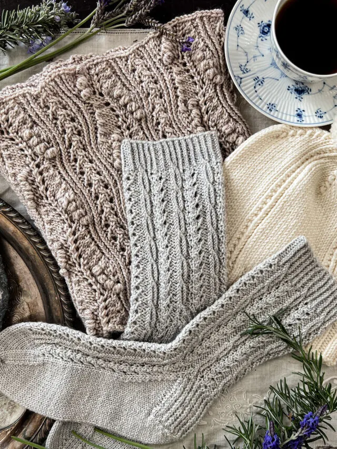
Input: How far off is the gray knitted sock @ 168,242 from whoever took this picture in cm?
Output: 54.0
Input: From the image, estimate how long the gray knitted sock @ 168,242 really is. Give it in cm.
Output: 29.5
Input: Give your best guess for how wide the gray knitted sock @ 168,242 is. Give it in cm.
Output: 9.1
